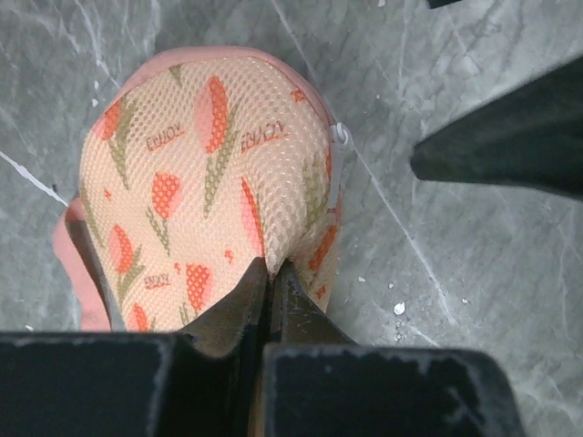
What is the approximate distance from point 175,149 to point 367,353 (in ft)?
0.51

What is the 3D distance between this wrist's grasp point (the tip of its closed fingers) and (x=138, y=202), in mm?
82

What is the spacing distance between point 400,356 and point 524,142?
6.8 cm

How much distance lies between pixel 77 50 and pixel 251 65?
15.6cm

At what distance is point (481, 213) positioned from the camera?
21.8cm

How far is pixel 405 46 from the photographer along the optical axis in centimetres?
20.8

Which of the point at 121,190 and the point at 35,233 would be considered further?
the point at 35,233

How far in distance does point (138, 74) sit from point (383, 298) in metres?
0.18

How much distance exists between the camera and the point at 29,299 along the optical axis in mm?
282

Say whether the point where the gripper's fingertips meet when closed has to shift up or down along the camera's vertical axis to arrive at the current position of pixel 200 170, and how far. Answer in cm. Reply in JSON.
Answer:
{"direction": "up", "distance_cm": 3.9}

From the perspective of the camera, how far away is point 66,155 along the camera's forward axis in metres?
0.26

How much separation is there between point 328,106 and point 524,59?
0.10 meters

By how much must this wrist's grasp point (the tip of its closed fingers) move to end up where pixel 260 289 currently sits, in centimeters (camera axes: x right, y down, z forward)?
(-0.3, 0.1, -4.1)

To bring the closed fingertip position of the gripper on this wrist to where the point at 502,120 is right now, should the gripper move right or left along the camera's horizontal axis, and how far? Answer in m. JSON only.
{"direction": "right", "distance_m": 0.049}

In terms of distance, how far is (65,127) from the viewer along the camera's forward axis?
0.826ft

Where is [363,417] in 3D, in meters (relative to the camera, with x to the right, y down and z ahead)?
(0.006, 0.015, 0.030)

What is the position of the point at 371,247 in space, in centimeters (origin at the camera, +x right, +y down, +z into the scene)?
(4.7, 1.7, 23.2)

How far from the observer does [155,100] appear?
0.578ft

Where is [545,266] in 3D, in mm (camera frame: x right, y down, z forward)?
(142, 27, 217)

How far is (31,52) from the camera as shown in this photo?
0.25 metres

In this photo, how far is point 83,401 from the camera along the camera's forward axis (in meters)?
0.03

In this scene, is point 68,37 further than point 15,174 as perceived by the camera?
No

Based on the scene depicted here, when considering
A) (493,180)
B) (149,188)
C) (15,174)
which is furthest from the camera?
(15,174)

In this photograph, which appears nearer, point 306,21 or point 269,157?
point 269,157

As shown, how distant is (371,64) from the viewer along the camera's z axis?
0.21m

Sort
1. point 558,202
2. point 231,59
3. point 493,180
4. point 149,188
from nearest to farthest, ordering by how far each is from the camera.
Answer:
point 493,180 → point 231,59 → point 149,188 → point 558,202

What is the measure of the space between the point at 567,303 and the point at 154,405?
0.832 ft
